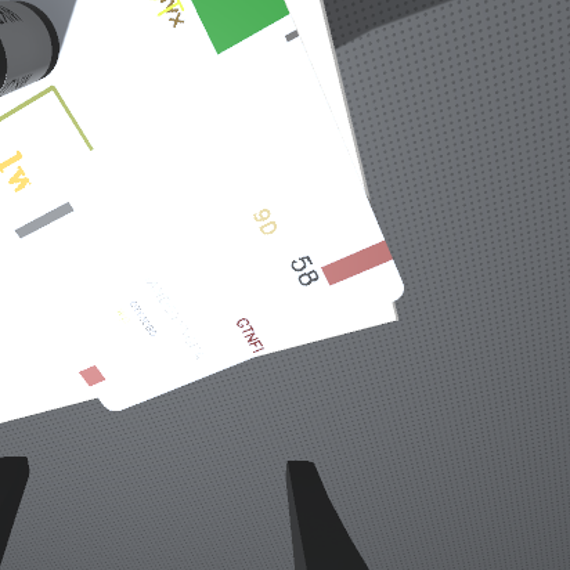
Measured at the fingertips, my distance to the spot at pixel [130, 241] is 27 centimeters.
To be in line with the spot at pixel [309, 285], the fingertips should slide 8 centimeters right.
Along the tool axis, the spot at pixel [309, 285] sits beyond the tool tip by 25 centimeters.
